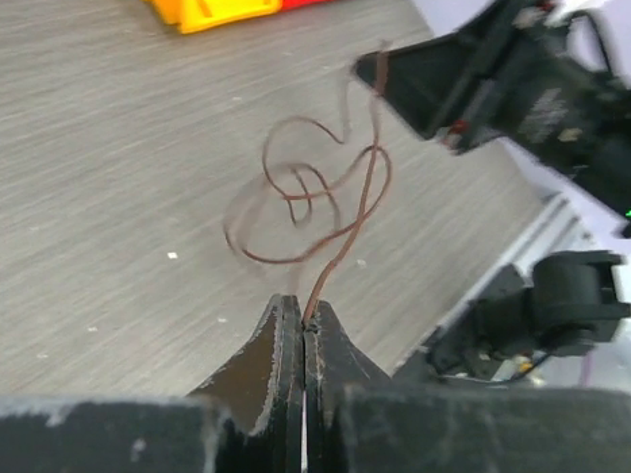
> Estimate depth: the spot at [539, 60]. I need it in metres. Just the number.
0.277
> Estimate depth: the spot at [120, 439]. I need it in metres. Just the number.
0.032
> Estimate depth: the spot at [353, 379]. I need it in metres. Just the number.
0.085
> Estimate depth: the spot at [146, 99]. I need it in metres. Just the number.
0.436
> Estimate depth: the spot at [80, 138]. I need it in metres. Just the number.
0.392
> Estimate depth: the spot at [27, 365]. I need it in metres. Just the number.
0.321
